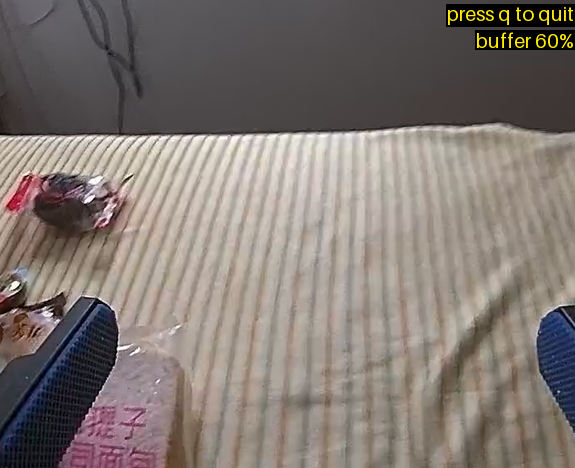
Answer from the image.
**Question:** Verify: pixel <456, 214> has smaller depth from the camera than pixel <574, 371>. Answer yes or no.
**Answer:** No

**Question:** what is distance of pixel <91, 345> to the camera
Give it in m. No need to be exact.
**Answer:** 0.10 m.

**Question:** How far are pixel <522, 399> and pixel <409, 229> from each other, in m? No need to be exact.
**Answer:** Estimated: 0.12 m.

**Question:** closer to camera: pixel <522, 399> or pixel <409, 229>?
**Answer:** Pixel <522, 399> is closest.

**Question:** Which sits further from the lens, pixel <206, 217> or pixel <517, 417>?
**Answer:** Pixel <206, 217> is the farther one.

